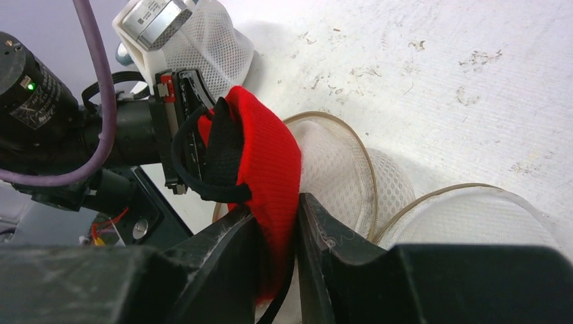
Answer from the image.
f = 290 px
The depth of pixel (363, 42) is 387 mm.
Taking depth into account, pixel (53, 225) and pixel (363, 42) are 631 mm apart.
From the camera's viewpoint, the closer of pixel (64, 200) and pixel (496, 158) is pixel (496, 158).
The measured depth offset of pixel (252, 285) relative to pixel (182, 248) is 38 mm.
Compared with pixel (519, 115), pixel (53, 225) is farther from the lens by 286 mm.
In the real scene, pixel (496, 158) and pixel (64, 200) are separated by 486 mm, point to point.
